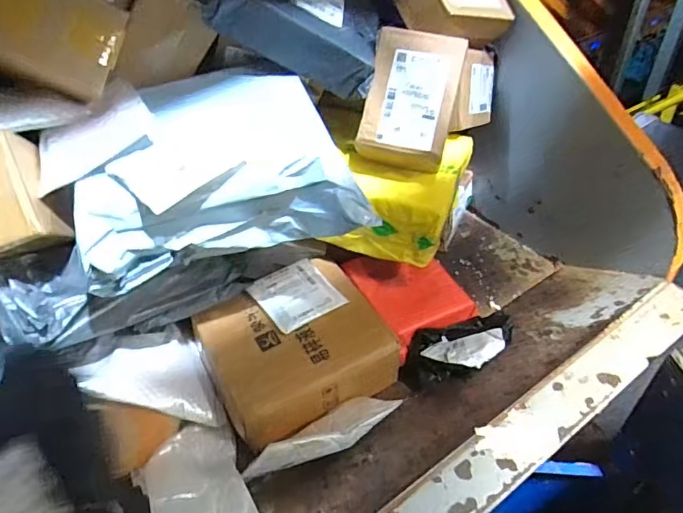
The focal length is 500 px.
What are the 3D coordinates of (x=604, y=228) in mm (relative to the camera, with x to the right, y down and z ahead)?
(446, -48, 847)

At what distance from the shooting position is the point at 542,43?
75.3 cm

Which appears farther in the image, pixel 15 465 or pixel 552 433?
pixel 552 433

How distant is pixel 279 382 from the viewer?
2.174 ft

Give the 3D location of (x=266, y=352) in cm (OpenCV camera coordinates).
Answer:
(-10.4, 13.4, 69.7)

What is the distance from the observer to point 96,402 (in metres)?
0.603

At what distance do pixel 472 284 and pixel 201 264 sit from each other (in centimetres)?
49.0

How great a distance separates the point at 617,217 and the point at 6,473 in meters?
0.870

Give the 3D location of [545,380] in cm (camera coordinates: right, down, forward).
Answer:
(26.4, 15.9, 64.6)

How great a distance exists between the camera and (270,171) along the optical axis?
563 millimetres

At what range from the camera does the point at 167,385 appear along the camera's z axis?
67.1 cm

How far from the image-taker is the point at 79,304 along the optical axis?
60.8 centimetres

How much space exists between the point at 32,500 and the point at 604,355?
2.178ft

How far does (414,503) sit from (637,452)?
42.0 cm

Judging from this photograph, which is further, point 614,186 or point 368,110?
point 614,186

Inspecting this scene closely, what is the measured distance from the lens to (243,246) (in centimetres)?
61.5

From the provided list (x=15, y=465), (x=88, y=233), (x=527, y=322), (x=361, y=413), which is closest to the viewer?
(x=15, y=465)

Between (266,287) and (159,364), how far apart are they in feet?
0.611

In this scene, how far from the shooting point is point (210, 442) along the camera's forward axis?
680 mm

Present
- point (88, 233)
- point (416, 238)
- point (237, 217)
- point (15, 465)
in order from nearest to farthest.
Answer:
point (15, 465) < point (88, 233) < point (237, 217) < point (416, 238)

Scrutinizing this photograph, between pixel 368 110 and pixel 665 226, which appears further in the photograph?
pixel 665 226

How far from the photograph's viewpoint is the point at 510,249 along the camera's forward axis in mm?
1006

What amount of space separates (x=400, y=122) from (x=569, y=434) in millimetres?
445
